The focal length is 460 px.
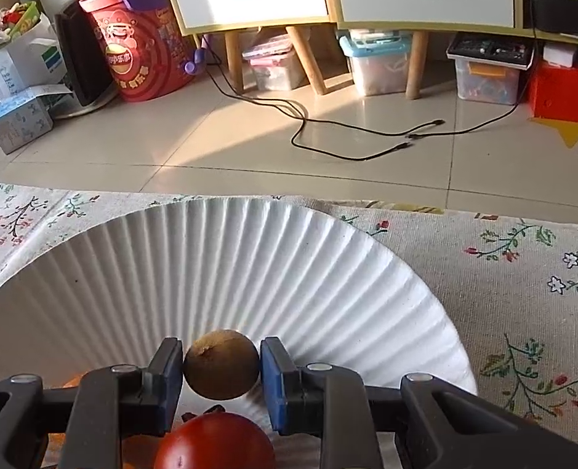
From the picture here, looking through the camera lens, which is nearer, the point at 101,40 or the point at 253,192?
the point at 253,192

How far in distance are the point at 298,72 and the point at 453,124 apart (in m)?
0.403

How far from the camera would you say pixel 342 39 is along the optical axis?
3.245 feet

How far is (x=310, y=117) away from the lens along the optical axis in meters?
0.990

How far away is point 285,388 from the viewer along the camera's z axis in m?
0.100

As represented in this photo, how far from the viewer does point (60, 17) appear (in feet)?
3.379

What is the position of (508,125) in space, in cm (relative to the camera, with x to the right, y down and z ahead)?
(46.2, -22.3, 85.5)

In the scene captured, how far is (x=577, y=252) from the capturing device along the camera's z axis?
0.187m

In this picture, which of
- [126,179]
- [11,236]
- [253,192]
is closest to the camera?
[11,236]

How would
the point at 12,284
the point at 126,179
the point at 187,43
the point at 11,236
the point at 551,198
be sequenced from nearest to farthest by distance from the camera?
the point at 12,284
the point at 11,236
the point at 551,198
the point at 126,179
the point at 187,43

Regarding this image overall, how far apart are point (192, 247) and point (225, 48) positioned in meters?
1.007

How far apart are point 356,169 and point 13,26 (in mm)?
1178

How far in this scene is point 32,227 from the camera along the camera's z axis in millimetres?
289

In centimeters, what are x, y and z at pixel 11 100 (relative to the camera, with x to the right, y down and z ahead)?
(-85.7, -43.3, 120.5)

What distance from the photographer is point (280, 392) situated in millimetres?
103

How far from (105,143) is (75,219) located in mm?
905

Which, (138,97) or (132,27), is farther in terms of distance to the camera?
(138,97)

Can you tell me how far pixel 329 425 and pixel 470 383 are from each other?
0.202 ft

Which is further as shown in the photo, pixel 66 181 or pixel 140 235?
pixel 66 181

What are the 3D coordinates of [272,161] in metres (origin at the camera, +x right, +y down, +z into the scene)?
(-0.030, -0.143, 0.889)

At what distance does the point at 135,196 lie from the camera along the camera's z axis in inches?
11.34

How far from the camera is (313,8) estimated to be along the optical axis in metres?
0.882

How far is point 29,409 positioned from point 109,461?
29 millimetres
